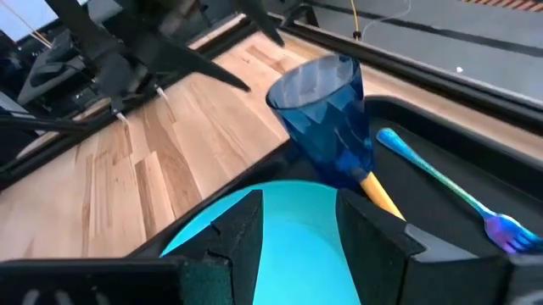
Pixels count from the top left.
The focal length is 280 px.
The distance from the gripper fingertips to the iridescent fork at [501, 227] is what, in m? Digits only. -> 0.207
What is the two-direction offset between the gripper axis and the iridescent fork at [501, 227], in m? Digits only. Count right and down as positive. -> 0.170, 0.078
